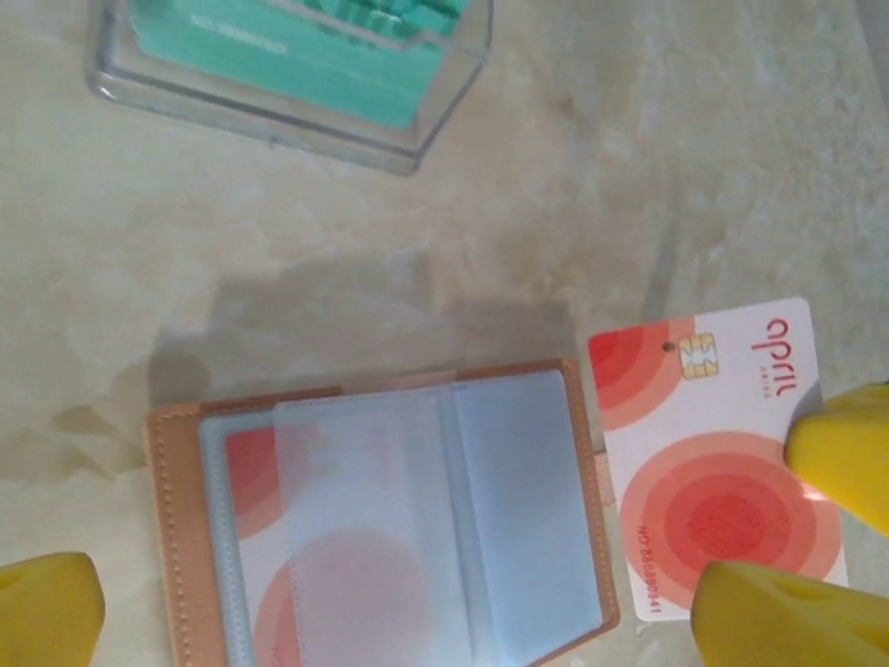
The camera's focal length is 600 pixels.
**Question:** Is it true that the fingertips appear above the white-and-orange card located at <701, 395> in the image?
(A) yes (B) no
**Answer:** (B) no

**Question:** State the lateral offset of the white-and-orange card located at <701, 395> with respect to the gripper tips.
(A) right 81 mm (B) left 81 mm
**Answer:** (A) right 81 mm

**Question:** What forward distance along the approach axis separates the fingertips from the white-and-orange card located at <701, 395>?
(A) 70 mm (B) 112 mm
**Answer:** (A) 70 mm

